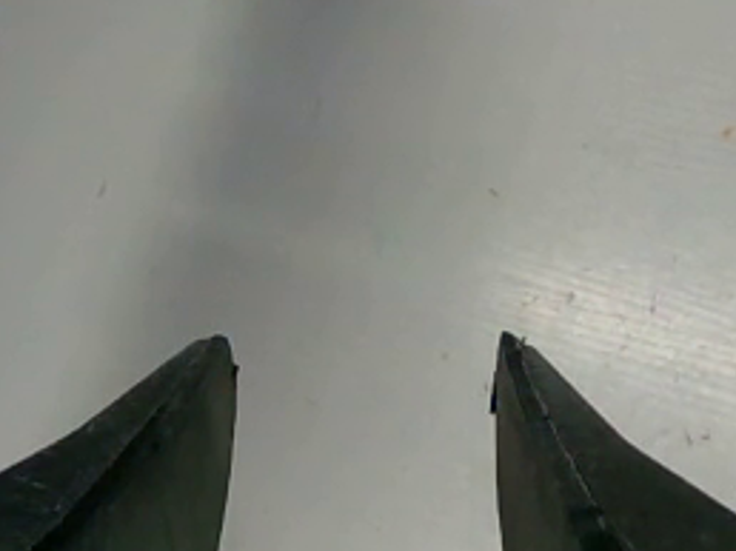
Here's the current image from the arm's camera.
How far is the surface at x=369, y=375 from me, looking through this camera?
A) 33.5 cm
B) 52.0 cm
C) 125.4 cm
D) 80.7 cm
B
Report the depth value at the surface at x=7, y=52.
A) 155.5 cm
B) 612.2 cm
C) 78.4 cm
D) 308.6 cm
C
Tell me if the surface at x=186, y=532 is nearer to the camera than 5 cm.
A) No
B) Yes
A
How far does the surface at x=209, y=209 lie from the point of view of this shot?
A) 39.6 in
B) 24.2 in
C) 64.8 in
B
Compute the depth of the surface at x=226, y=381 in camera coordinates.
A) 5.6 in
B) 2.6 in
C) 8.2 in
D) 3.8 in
A
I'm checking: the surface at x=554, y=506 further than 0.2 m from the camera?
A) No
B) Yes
A
